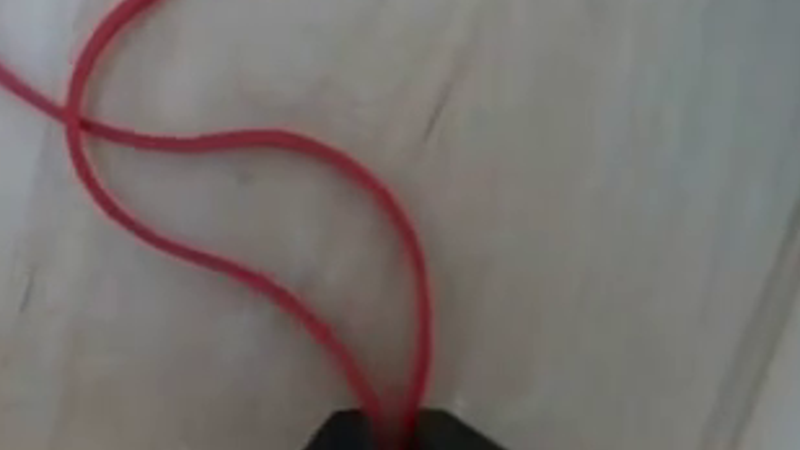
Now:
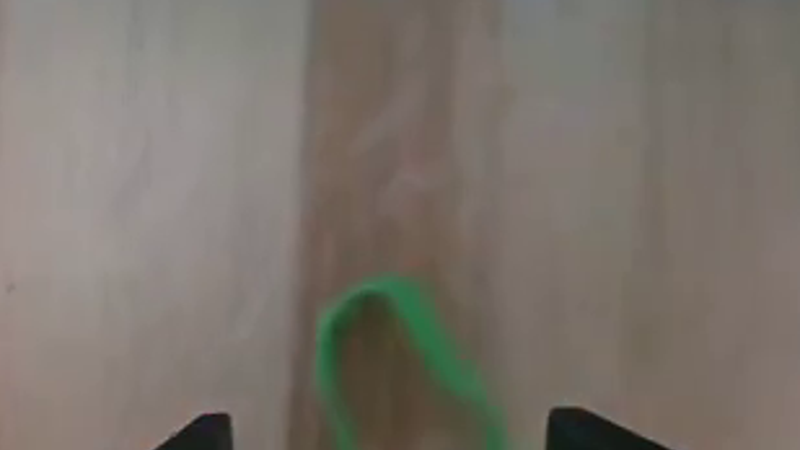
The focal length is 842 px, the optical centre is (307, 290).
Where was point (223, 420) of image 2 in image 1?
on the gripper
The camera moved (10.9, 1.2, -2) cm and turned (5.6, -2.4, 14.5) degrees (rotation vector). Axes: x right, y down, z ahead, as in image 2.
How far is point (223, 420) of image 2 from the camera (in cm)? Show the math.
In image 1: it moves with the camera, so can't triangulate
Estimated depth: about 10.3 cm
